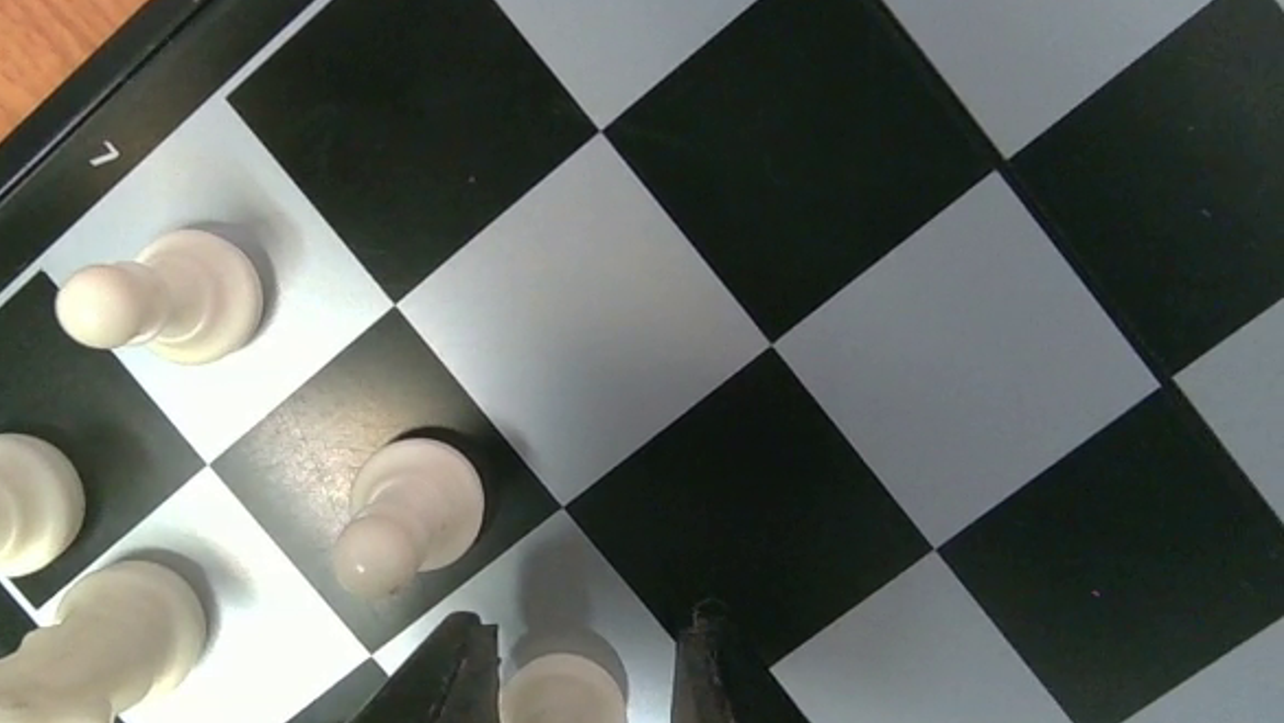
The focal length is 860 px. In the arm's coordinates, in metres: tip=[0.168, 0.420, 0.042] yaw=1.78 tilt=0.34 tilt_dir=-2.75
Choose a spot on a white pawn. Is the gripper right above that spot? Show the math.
White pawn: pixel (185, 301)
Going straight down, the gripper lands at: (599, 625)
Error right in the image ≈ -0.044 m
Error up in the image ≈ 0.040 m
Image right, in the arm's axes = (cos(yaw), sin(yaw)) = (cos(1.78), sin(1.78)) = (-0.208, 0.978)
Image up, in the arm's axes = (-sin(yaw), cos(yaw)) = (-0.978, -0.208)
Move = error right × image right + error up × image up = -0.044 × (-0.208, 0.978) + 0.040 × (-0.978, -0.208) = (-0.030, -0.051) m
Goal = tip + move = (0.168, 0.420) + (-0.030, -0.051) = (0.138, 0.369) m
Distance to move = √((-0.030)² + (-0.051)²) = 0.059 m
Lined up (within 0.02 m)? 0.059 ≥ 0.02, so no
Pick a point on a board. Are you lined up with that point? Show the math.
Board: pixel (805, 207)
Going straight down, the gripper lands at: (599, 625)
Error right in the image ≈ 0.023 m
Error up in the image ≈ 0.050 m
Image right, in the arm's axes = (cos(yaw), sin(yaw)) = (cos(1.78), sin(1.78)) = (-0.208, 0.978)
Image up, in the arm's axes = (-sin(yaw), cos(yaw)) = (-0.978, -0.208)
Move = error right × image right + error up × image up = 0.023 × (-0.208, 0.978) + 0.050 × (-0.978, -0.208) = (-0.054, 0.012) m
Goal = tip + move = (0.168, 0.420) + (-0.054, 0.012) = (0.114, 0.432) m
Distance to move = √((-0.054)² + 0.012²) = 0.055 m
Lined up (within 0.02 m)? 0.055 ≥ 0.02, so no
